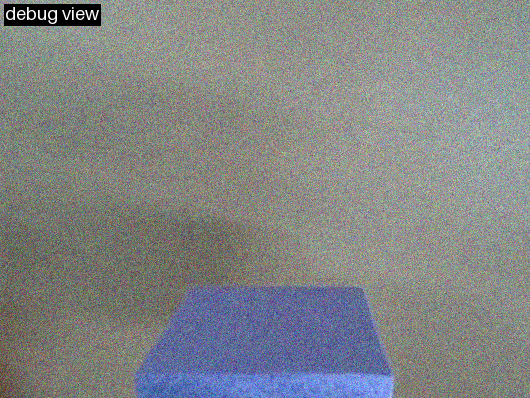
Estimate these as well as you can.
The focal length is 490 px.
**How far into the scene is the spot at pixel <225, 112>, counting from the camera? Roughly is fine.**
Relative to the camera, the spot at pixel <225, 112> sits at a depth of 0.26 metres.

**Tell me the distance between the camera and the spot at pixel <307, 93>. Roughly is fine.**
The spot at pixel <307, 93> lies at roughly 0.26 metres from the camera.

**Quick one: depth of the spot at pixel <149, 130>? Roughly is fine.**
The spot at pixel <149, 130> has a depth from the camera of 0.27 metres.

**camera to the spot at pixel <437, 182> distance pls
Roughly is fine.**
Along the camera's viewing axis, the spot at pixel <437, 182> is 0.26 metres out.

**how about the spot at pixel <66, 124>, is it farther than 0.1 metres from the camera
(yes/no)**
Yes

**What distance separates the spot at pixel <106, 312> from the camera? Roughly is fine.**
The distance between the lens and the spot at pixel <106, 312> is 0.29 metres.

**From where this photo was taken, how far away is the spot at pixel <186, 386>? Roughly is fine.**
The spot at pixel <186, 386> appears at a camera distance of 0.11 metres.

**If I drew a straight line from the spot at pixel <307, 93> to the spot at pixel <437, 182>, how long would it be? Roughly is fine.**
Measured point to point, the spot at pixel <307, 93> and the spot at pixel <437, 182> are 0.08 metres apart.

